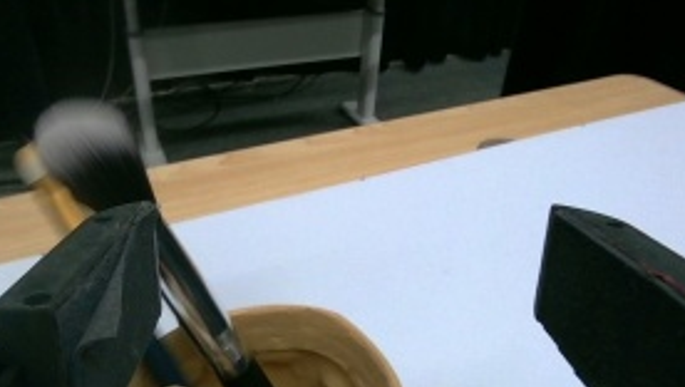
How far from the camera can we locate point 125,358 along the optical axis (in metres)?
0.08

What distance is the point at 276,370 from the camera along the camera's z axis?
0.17 meters

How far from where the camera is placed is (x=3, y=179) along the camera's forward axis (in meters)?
1.53

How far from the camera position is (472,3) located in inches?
93.82

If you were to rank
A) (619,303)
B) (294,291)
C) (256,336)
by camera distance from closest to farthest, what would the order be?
1. (619,303)
2. (256,336)
3. (294,291)

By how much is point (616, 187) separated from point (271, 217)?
0.765 feet

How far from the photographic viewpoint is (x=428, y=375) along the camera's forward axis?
239 mm

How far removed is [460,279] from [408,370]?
0.07 metres

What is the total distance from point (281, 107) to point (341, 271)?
1.80 m

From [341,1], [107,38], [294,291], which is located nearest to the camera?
[294,291]

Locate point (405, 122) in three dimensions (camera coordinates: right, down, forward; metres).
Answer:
(0.054, -0.062, 0.483)

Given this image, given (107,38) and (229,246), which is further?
(107,38)

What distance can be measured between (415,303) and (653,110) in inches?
13.33

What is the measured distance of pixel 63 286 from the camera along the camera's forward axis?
0.215 feet

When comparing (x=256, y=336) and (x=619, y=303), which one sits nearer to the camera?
(x=619, y=303)

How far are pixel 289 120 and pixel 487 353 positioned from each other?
69.87 inches

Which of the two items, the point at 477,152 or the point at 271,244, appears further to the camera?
the point at 477,152

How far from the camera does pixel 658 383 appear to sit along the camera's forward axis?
2.89 inches

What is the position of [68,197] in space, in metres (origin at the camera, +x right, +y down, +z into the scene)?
(-0.069, 0.001, 0.130)

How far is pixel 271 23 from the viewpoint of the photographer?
168.9cm

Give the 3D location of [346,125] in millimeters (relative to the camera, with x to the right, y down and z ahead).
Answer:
(8, -244, 1958)

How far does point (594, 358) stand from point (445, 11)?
242.0 cm

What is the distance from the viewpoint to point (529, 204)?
35.4cm
